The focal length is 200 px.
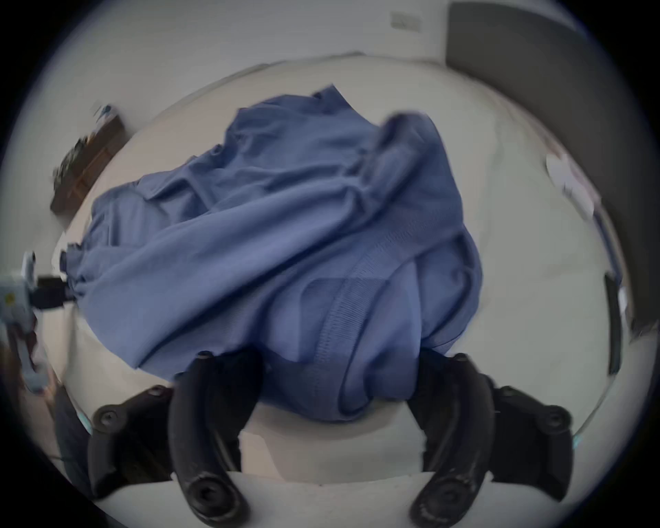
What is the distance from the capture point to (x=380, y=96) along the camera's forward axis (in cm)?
23.1

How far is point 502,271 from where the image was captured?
118mm
